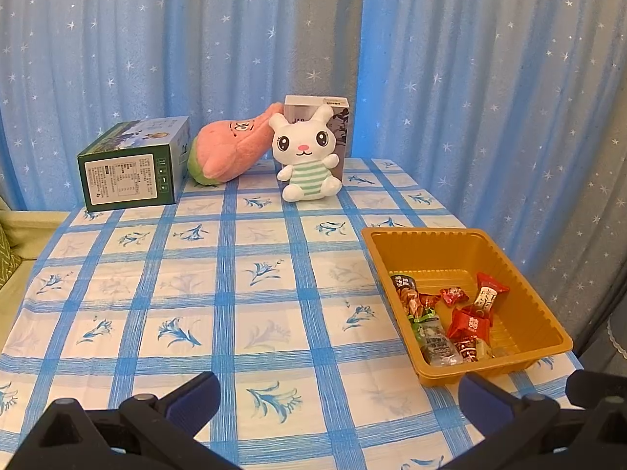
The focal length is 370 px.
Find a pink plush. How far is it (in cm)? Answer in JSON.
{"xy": [226, 148], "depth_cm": 69.6}
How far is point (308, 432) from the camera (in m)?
0.349
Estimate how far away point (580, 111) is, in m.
0.847
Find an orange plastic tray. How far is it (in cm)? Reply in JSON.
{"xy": [440, 259], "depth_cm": 57.8}
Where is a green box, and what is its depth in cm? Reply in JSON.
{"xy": [133, 166], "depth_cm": 60.3}
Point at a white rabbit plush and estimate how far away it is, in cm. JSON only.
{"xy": [304, 146], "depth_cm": 66.0}
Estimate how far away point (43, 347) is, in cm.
36.6
